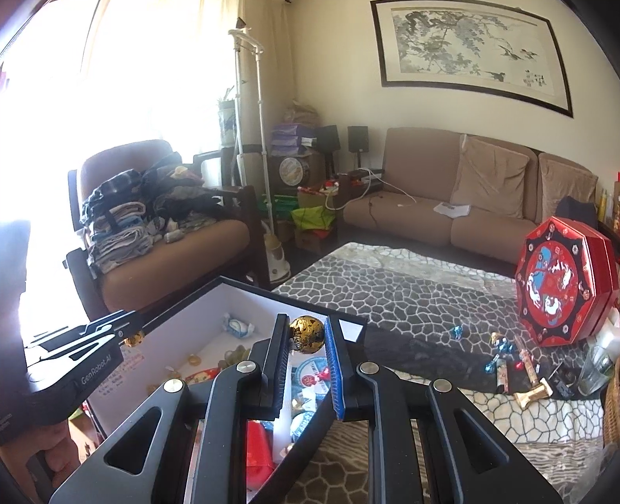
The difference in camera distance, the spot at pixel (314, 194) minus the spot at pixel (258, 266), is 1.3 ft.
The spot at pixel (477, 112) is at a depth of 4.1 ft.
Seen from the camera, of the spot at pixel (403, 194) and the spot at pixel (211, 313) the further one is the spot at pixel (403, 194).
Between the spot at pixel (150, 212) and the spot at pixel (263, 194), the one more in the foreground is the spot at pixel (150, 212).
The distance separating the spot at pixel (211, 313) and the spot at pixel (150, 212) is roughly 2.7 ft.
